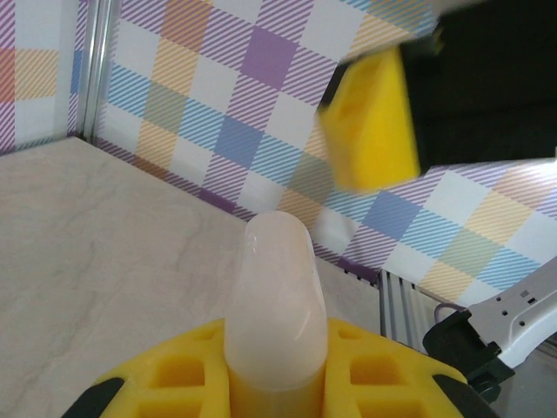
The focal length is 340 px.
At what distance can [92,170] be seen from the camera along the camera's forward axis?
64.7cm

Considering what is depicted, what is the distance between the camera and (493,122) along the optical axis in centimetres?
14.5

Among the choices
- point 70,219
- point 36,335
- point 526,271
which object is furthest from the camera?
point 526,271

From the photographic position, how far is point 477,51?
5.39 inches

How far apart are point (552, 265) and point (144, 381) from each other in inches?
17.91

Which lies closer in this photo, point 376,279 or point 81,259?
point 81,259

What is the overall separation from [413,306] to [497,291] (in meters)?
0.199

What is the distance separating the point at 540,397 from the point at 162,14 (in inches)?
37.69

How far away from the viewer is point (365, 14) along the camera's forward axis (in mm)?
578

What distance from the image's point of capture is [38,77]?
615 mm

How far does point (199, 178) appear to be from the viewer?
0.777 meters

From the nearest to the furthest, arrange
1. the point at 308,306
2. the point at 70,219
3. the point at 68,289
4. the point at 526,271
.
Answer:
the point at 308,306
the point at 68,289
the point at 70,219
the point at 526,271

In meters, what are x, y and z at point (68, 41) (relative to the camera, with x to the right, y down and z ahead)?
(-0.391, -0.321, 0.644)

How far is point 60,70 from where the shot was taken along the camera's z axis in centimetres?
65.5

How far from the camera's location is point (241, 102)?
2.256 ft

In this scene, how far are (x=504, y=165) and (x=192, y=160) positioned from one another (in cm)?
61.8

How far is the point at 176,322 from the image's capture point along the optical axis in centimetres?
43.3

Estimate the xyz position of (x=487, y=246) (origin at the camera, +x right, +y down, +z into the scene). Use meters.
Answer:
(0.429, 0.072, 0.679)

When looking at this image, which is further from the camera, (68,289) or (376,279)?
(376,279)

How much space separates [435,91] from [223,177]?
2.088 ft

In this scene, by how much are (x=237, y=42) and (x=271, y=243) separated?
65.4cm

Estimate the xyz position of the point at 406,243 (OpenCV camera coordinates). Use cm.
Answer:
(28.0, 7.0, 71.6)

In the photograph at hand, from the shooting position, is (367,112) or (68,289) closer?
(367,112)
